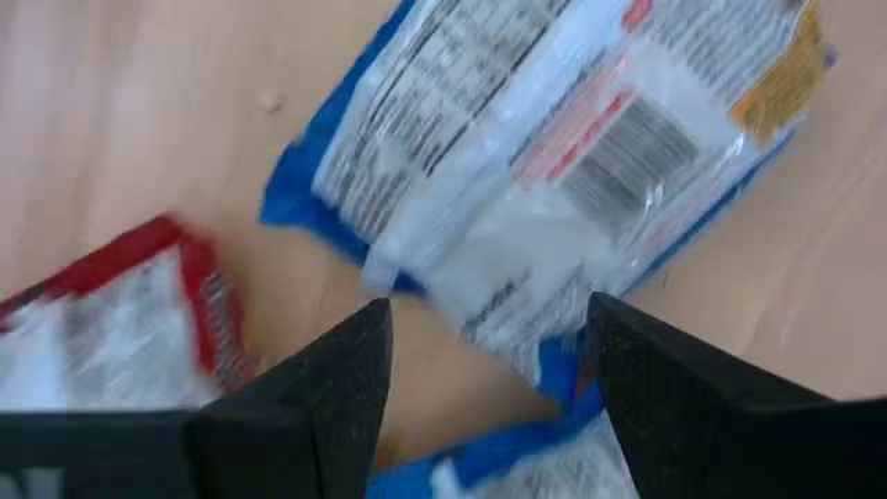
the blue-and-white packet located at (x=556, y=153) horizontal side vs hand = right
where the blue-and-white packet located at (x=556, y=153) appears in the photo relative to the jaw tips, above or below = above
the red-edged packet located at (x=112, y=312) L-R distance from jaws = 11.4 centimetres to the left
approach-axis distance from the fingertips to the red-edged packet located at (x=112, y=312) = 2.7 centimetres
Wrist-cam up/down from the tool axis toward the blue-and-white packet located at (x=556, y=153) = up
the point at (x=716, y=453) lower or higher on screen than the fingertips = lower
